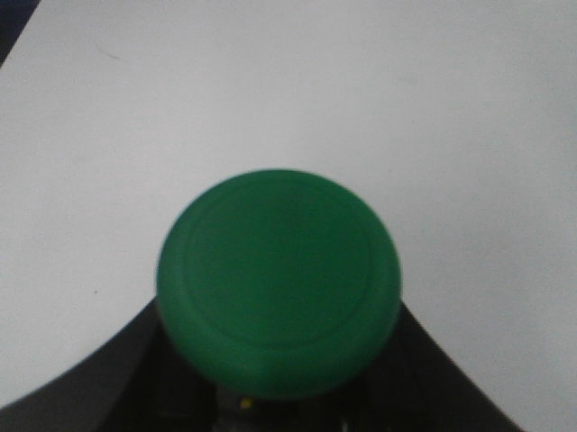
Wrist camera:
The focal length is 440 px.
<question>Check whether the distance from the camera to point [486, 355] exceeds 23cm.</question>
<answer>No.</answer>
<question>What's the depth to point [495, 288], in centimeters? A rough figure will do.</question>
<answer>About 16cm.</answer>
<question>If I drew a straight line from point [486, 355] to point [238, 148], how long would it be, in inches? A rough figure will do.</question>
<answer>About 5in.</answer>
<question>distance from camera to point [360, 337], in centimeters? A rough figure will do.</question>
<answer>About 7cm.</answer>
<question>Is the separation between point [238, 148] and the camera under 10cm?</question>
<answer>No.</answer>
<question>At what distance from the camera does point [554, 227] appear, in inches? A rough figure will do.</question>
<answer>About 7in.</answer>
